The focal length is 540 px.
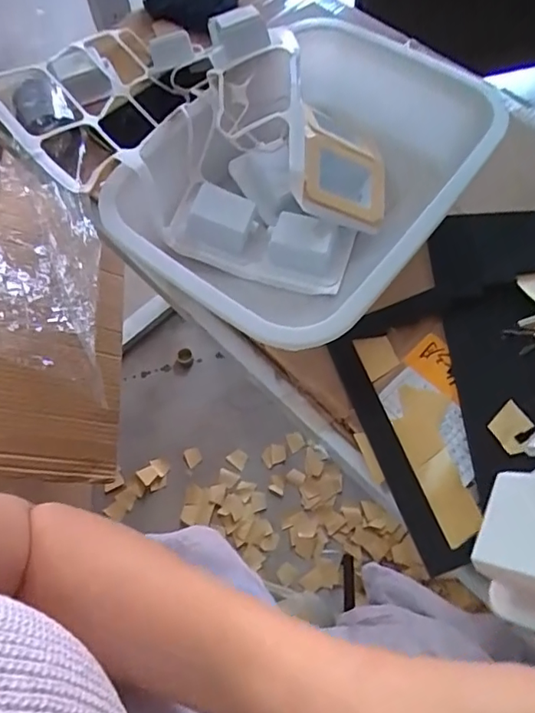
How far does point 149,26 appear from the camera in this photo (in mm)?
682

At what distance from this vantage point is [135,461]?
108.9 cm

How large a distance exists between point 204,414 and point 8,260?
28.08 inches

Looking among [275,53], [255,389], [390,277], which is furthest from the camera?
[255,389]

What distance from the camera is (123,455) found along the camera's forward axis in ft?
3.588

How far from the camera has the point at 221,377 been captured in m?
1.164

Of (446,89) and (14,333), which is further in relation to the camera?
(446,89)

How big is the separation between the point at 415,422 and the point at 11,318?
338 mm

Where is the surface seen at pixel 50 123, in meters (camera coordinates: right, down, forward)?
(-0.213, -0.230, 0.529)

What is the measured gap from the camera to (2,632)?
0.188 meters

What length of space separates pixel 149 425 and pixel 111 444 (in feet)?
1.398

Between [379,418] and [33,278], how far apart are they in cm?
32.4

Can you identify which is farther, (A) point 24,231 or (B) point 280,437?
(B) point 280,437

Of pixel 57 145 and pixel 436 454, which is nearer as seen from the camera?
pixel 436 454

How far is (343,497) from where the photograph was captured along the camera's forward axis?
1.017 metres

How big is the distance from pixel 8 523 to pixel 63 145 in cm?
40.6

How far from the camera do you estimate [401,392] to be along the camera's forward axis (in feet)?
1.472

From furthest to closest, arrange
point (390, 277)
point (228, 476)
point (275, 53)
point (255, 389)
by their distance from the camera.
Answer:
point (255, 389) > point (228, 476) > point (275, 53) > point (390, 277)

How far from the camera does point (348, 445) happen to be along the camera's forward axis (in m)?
0.442

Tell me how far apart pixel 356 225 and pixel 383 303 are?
8.3 cm

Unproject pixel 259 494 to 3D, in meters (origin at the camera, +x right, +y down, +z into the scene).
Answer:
(-0.015, 0.265, 1.030)

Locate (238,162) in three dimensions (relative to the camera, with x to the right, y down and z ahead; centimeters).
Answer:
(-2.8, -19.0, 52.5)

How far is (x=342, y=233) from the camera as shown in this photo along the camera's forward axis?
0.499m
